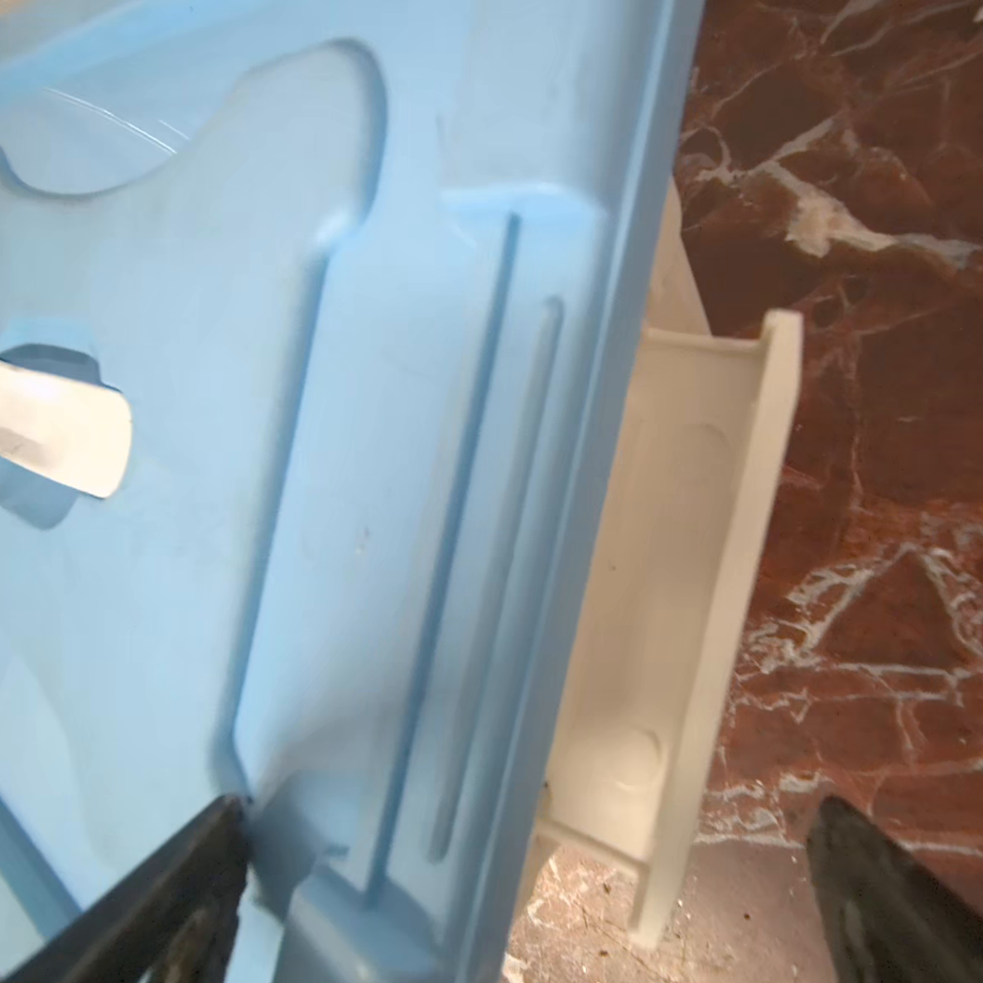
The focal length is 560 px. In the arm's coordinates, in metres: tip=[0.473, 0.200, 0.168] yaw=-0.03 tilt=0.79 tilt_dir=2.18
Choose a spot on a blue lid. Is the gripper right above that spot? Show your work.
Blue lid: at (295, 219)
Where the gripper would land: (513, 820)
Gap right in the image: about -0.032 m
Gap up in the image: about 0.100 m
Image right, in the arm's axes = (cos(yaw), sin(yaw)) = (cos(-0.03), sin(-0.03)) = (1.000, -0.030)
Image up, in the arm's axes = (-sin(yaw), cos(yaw)) = (0.030, 1.000)
Move = gap right * image right + gap up * image up = -0.032 * (1.000, -0.030) + 0.100 * (0.030, 1.000) = (-0.029, 0.101) m
Goal = tip + move = (0.473, 0.200) + (-0.029, 0.101) = (0.444, 0.301) m
Length of the move = sqrt((-0.029)^2 + 0.101^2) = 0.105 m
Lined up (within 0.02 m)? 0.105 >= 0.02, so no
